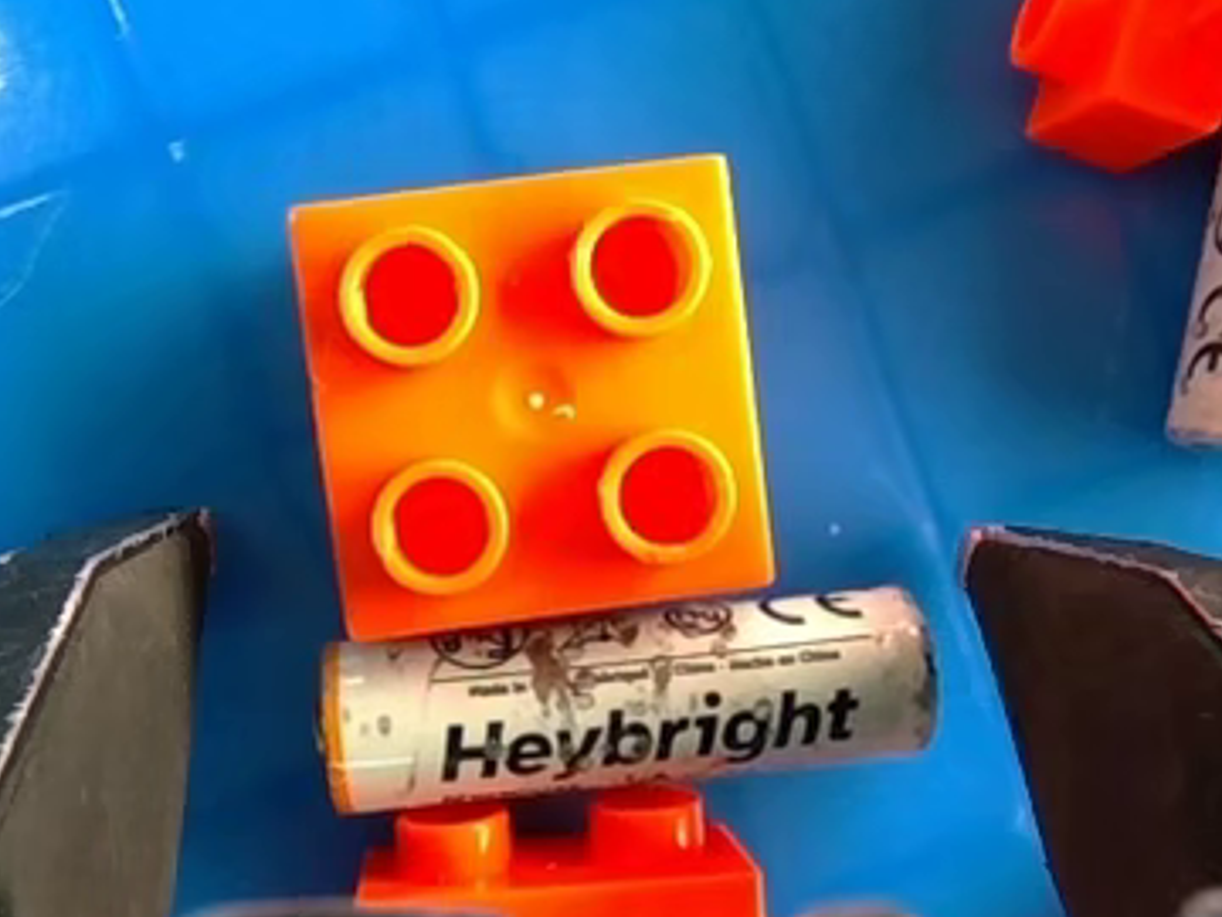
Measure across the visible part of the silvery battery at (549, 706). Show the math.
Physical size ≈ 4.6 cm
Edge pixels: (323, 733), (933, 663)
Size in the image = √((933 − 323)² + (733 − 663)²) = 614 px
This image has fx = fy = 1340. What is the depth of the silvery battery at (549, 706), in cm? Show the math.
Depth = focal length × physical size ÷ size in the image = 1340 × 4.6 ÷ 614 = 10.0 cm
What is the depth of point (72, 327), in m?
0.111
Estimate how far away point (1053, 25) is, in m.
0.104
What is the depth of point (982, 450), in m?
0.116
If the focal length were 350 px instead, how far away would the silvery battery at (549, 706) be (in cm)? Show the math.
Depth = focal length × physical size ÷ size in the image = 350 × 4.6 ÷ 614 = 2.6 cm
